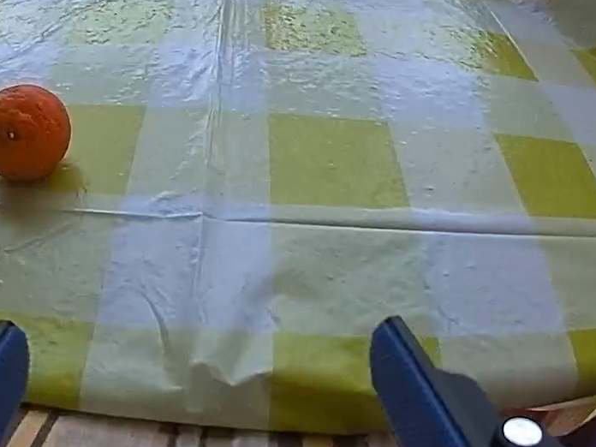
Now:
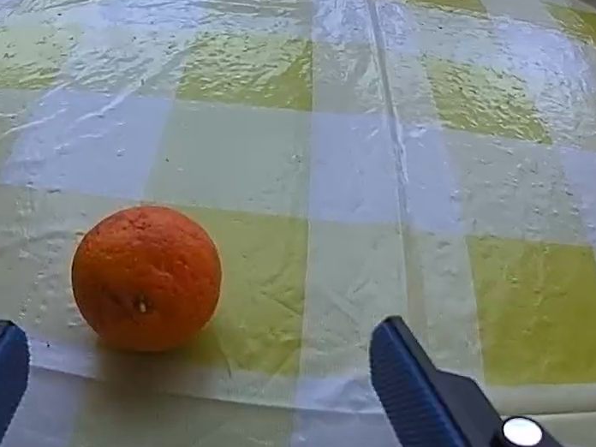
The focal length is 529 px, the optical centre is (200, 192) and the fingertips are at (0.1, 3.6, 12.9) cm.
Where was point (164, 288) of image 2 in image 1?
[25, 123]
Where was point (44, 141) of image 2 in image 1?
out of view
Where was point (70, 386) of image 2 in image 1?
out of view
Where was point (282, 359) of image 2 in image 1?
[114, 185]
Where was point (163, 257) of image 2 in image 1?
[25, 105]
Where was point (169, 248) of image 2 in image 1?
[29, 100]
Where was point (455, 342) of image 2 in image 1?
[247, 176]
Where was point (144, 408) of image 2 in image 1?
[17, 217]
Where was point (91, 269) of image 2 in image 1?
out of view
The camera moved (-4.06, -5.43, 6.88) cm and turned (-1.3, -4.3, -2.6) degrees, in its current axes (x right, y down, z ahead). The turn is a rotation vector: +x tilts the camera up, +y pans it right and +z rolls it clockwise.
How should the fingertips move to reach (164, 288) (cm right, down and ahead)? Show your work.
In image 1: (25, 123)
Lens distortion: small
Corrected for the turn = (25, 123) rotated by (1.3, 4.3, 2.6) degrees = (71, 106)
Shift in y = 106 - 288 = -182 px
Pixels from centre = 106 - 192 = -86 px
Depth = (focal length * move down - pixels from centre * move ahead) / shift = (529 * (-5.43) - (-86) * 6.88) / (-182) = (-2872.47 - (-591.68)) / (-182) = -2280.79 / (-182) = 12.5 cm
Right of the camera = (x - centre x) * depth / focal length = (164 - 200) * 12.5 / 529 = -0.9 cm
Down from the camera = (y - centre y) * depth / focal length = (288 - 192) * 12.5 / 529 = 2.3 cm
Offset = (right, down, depth) - fingertips = (-0.9, 2.3, 12.5) - (0.1, 3.6, 12.9) = (-1.0, -1.3, -0.4) cm
Between the fingers? maybe
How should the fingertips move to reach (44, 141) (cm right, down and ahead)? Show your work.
In image 1: out of view, so can't triangulate
Depth ~ 20.2 cm
Right of the camera ~ -6.2 cm
Down from the camera ~ -2.0 cm
Offset = (right, down, depth) - fingertips = (-6.2, -2.0, 20.2) - (0.1, 3.6, 12.9) = (-6.3, -5.6, 7.3) cm
Between the fingers? no
